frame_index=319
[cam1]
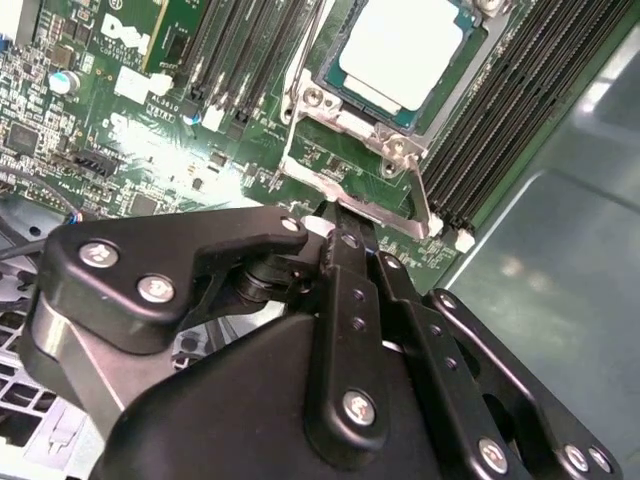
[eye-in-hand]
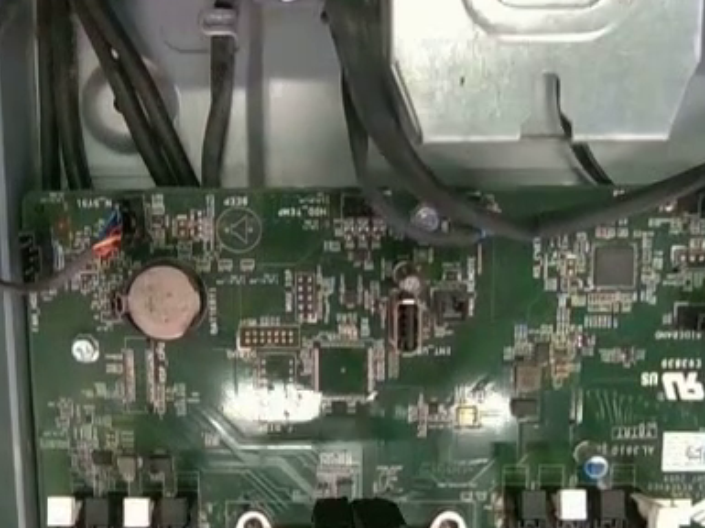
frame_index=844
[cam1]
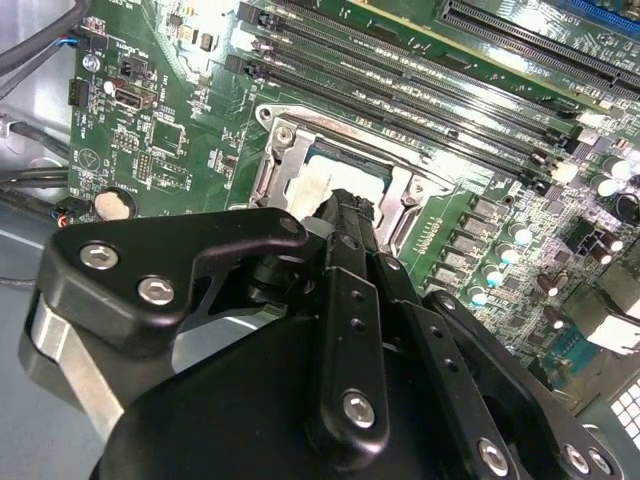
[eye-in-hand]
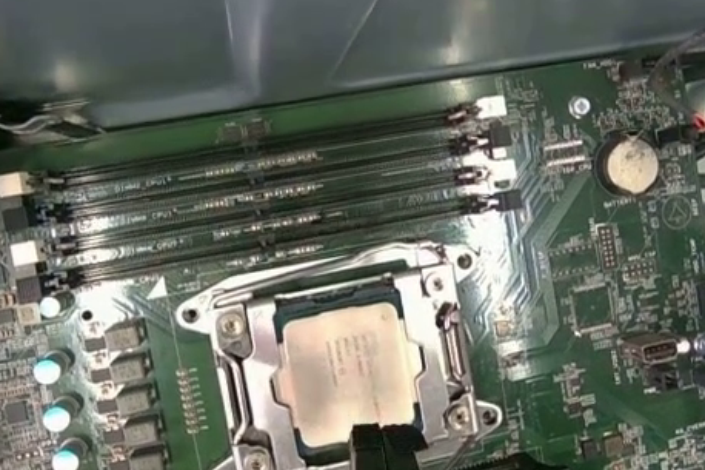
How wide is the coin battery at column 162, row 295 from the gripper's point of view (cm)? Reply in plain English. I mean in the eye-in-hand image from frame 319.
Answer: Best guess: 2 centimeters.
